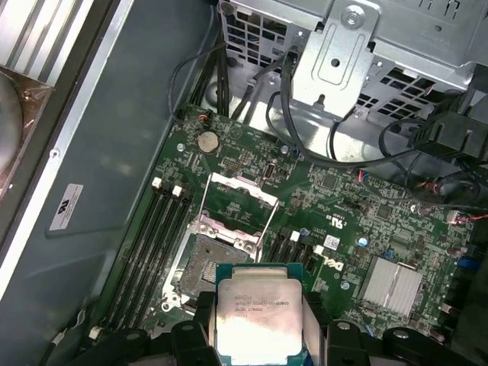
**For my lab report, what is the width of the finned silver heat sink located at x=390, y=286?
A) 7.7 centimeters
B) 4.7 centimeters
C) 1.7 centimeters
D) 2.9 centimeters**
B) 4.7 centimeters

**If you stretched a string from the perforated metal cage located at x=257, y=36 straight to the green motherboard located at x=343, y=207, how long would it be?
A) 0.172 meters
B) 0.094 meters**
A) 0.172 meters

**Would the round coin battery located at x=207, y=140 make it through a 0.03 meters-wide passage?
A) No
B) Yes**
B) Yes

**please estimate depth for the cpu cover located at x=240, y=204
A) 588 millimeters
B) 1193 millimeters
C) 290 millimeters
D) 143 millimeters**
C) 290 millimeters

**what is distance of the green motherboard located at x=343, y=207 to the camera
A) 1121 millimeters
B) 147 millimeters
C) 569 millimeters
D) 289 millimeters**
D) 289 millimeters

